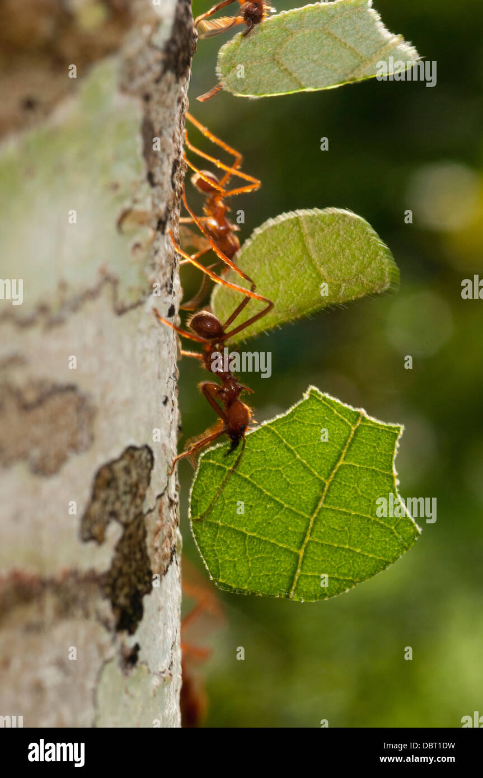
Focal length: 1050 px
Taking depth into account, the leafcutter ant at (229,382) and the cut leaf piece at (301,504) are 1.7 centimeters apart.
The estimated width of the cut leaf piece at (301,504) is 1.3 centimeters.
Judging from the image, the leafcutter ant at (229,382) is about 1.4 centimeters long.
